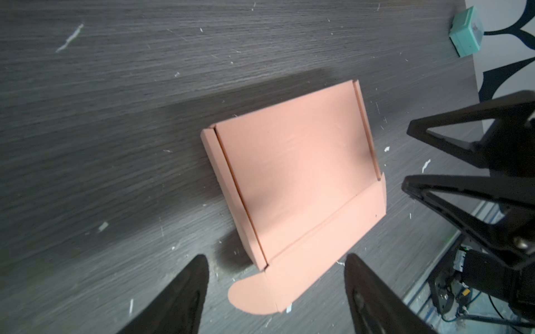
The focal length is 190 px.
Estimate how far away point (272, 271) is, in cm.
13.8
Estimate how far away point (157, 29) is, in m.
0.142
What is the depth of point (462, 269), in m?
0.335
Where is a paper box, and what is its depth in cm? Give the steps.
Location: (292, 154)
Edge pixels: (270, 106), (317, 278)
Apparent size = sqrt((317 - 270)^2 + (278 - 106)^2) = 178 px
Real size ≈ 13.9 cm
Distance from the camera = focal length * real size / apparent size = 190 * 13.9 / 178 = 14.8 cm
